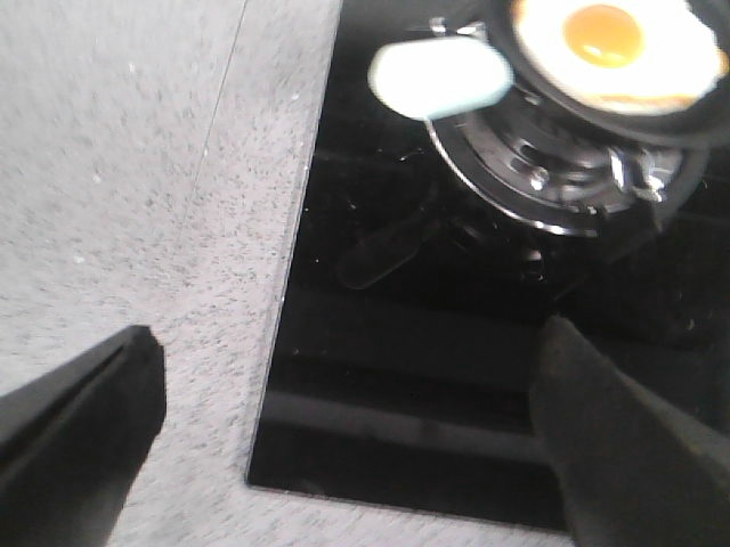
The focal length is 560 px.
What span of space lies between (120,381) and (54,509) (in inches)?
0.81

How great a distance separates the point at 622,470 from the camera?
0.080 metres

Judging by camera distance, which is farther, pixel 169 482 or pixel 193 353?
pixel 193 353

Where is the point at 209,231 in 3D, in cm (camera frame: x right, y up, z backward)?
(-8.4, 0.9, -29.9)

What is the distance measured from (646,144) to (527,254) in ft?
0.294

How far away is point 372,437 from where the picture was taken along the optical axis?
269 millimetres

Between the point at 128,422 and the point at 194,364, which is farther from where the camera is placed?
the point at 194,364

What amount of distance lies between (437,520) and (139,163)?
238mm

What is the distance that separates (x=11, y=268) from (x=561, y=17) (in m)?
0.304

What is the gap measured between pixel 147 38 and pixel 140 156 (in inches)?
3.29

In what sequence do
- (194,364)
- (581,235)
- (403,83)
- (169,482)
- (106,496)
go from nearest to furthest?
1. (106,496)
2. (403,83)
3. (169,482)
4. (194,364)
5. (581,235)

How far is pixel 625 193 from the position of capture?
0.278 m

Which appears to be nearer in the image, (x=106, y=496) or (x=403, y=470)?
(x=106, y=496)

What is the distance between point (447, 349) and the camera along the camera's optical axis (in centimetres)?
29.0

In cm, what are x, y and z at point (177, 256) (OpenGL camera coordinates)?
(-9.8, -0.5, -29.1)

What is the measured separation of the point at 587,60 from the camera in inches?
11.09

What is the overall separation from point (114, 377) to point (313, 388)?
19.3 centimetres

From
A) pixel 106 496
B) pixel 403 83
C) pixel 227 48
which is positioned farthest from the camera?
pixel 227 48

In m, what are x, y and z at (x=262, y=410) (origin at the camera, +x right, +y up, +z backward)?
(-0.049, -0.077, -0.267)

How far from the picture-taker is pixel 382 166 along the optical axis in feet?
1.068

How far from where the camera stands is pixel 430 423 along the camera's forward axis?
0.274 meters

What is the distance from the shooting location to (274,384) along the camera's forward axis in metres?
0.272

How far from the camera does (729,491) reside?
0.064m
